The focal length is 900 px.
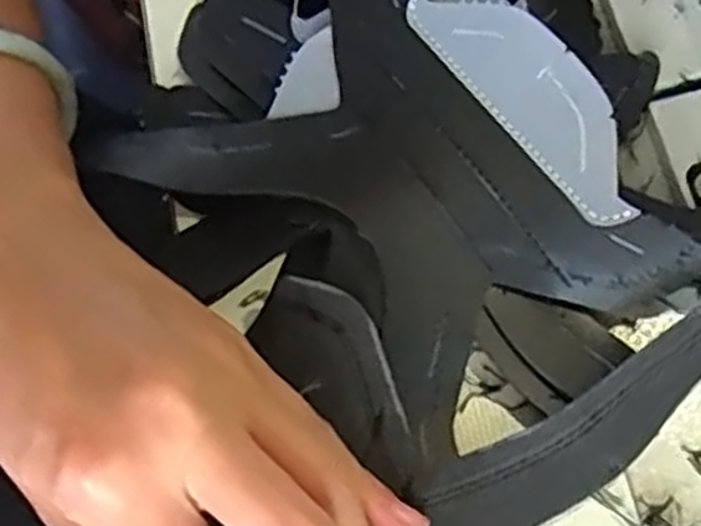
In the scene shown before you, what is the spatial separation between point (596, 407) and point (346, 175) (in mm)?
97

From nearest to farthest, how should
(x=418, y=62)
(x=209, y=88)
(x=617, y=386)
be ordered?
1. (x=617, y=386)
2. (x=418, y=62)
3. (x=209, y=88)

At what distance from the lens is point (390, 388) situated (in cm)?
25.6

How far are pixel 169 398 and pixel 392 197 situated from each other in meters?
0.096

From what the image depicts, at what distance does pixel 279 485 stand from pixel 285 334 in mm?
63

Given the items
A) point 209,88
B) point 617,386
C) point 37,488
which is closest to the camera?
point 37,488

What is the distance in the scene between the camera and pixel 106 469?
0.632 feet

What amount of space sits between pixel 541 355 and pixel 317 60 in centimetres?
11.3

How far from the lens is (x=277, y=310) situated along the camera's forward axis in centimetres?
25.5

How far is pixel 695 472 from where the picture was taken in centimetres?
24.7

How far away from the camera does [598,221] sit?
253mm

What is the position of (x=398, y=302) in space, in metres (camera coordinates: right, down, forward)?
(0.014, 0.011, 0.261)

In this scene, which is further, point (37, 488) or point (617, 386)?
point (617, 386)

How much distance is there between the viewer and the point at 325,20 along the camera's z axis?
28.6 cm

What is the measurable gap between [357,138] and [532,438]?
0.101 m

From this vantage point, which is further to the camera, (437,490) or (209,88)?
(209,88)

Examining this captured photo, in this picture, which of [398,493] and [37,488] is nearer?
[37,488]

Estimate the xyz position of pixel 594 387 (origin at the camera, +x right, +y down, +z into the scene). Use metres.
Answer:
(0.067, 0.034, 0.245)

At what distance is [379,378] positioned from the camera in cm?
25.5

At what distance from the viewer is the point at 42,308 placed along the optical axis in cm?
21.8

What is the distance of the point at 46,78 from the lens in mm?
298

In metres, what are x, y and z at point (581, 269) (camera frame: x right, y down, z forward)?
(0.066, 0.002, 0.256)
